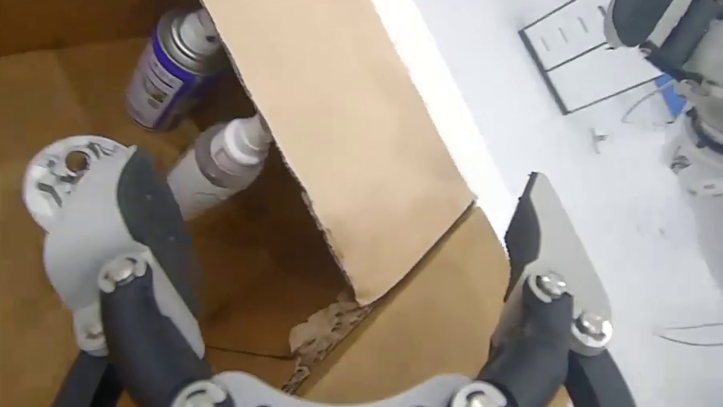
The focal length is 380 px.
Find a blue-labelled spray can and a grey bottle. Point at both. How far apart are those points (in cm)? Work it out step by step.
Blue-labelled spray can: at (174, 70), depth ≈ 21.3 cm
Grey bottle: at (216, 167), depth ≈ 20.2 cm
Gap in the image plane ≈ 6.1 cm
Depth gap = 21.3 − 20.2 = 1.1 cm
Total distance = √(gap in the image plane² + depth gap²) = √(6.1² + 1.1²) = 6.2 cm
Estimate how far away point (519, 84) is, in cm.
255.2
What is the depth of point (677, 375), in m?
2.64
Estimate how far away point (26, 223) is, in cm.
21.5
